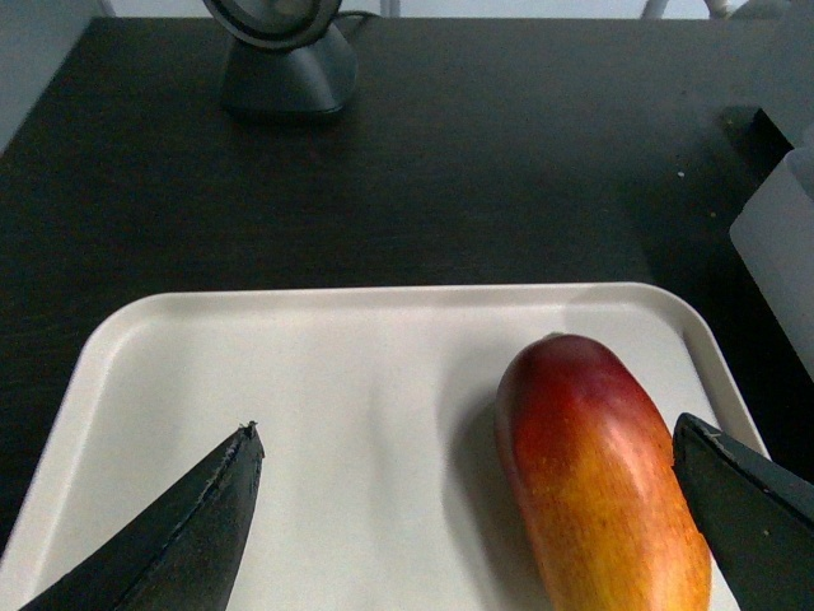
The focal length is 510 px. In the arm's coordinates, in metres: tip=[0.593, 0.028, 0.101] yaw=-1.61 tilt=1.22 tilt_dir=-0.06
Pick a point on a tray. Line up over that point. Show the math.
Tray: at (319, 369)
Spot straight below the gripper: (436, 571)
Gap right in the picture ≈ -0.051 m
Gap up in the picture ≈ 0.087 m
Picture right, in the arm's axes = (cos(yaw), sin(yaw)) = (cos(-1.61), sin(-1.61)) = (-0.039, -0.999)
Picture up, in the arm's axes = (-sin(yaw), cos(yaw)) = (0.999, -0.039)
Move = gap right · picture right + gap up · picture up = -0.051 · (-0.039, -0.999) + 0.087 · (0.999, -0.039) = (0.089, 0.048) m
Goal = tip + move = (0.593, 0.028) + (0.089, 0.048) = (0.682, 0.076) m
Distance to move = √(0.089² + 0.048²) = 0.101 m
Lined up to begin with (within 0.02 m)? 0.101 ≥ 0.02, so no
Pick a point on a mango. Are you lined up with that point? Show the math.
Mango: at (598, 472)
Spot straight below the gripper: (436, 571)
Gap right in the picture ≈ 0.046 m
Gap up in the picture ≈ 0.014 m
Picture right, in the arm's axes = (cos(yaw), sin(yaw)) = (cos(-1.61), sin(-1.61)) = (-0.039, -0.999)
Picture up, in the arm's axes = (-sin(yaw), cos(yaw)) = (0.999, -0.039)
Move = gap right · picture right + gap up · picture up = 0.046 · (-0.039, -0.999) + 0.014 · (0.999, -0.039) = (0.012, -0.046) m
Goal = tip + move = (0.593, 0.028) + (0.012, -0.046) = (0.605, -0.018) m
Distance to move = √(0.012² + (-0.046)²) = 0.048 m
Lined up (within 0.02 m)? 0.048 ≥ 0.02, so no
